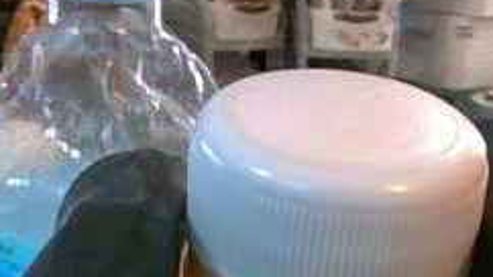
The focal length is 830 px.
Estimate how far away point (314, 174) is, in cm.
6.8
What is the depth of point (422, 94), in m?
0.08
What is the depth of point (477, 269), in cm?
7.6
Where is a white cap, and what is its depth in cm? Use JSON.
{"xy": [339, 186], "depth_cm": 6.7}
